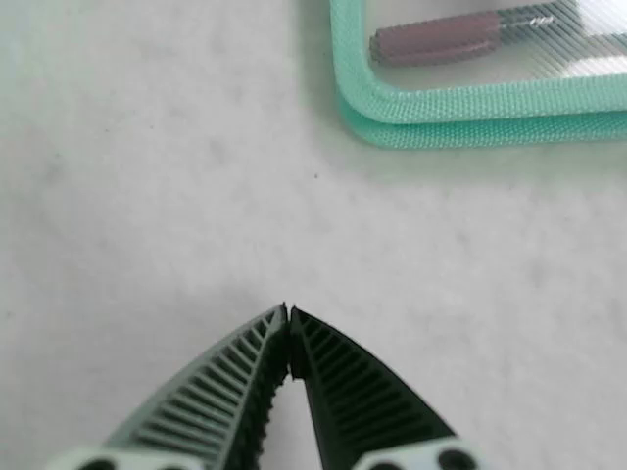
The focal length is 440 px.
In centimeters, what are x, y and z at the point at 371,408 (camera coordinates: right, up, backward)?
(1.2, -3.6, -9.4)

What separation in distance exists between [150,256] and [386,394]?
144mm

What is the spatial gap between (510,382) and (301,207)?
114 mm

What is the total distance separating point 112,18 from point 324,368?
0.20 meters

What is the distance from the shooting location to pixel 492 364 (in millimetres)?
183

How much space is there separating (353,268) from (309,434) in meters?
0.07

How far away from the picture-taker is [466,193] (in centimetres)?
19.0

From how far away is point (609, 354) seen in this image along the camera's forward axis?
177 millimetres

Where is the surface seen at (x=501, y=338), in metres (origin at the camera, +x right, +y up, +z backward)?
(0.077, -0.042, -0.183)

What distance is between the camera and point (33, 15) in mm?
222

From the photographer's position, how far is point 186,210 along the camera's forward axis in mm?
205

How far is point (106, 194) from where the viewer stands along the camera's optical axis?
0.690ft

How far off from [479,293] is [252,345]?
10.9 cm

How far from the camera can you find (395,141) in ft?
0.62

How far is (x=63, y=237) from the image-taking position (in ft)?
0.69

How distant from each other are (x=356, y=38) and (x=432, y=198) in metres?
0.07

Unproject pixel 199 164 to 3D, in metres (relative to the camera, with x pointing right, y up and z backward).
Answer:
(-0.054, 0.033, -0.206)

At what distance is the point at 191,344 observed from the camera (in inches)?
7.81
